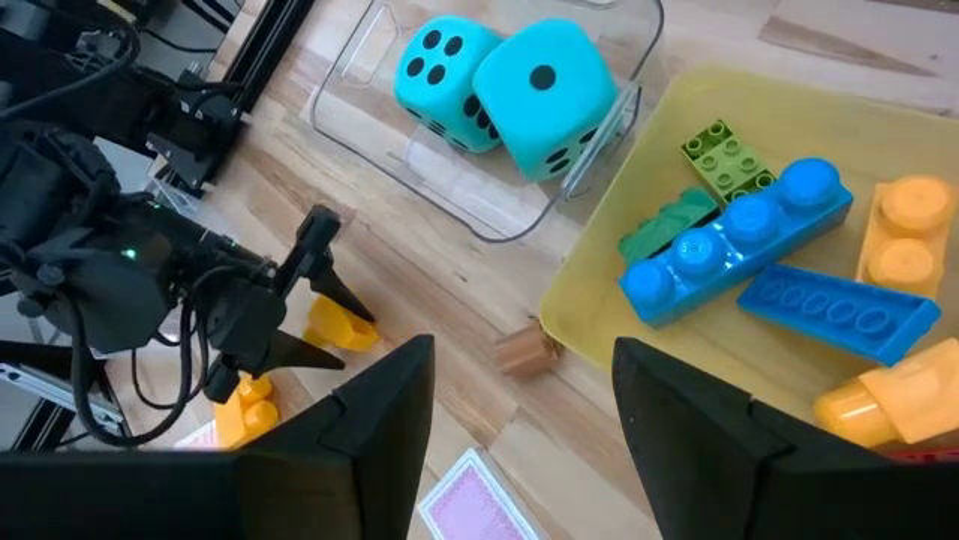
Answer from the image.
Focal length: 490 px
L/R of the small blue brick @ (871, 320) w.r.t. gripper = right
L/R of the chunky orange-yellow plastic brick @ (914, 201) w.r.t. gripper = right
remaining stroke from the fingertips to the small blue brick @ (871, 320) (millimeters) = 101
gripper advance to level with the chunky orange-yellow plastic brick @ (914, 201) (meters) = 0.127
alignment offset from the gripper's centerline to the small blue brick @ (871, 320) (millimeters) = right by 166, down by 41
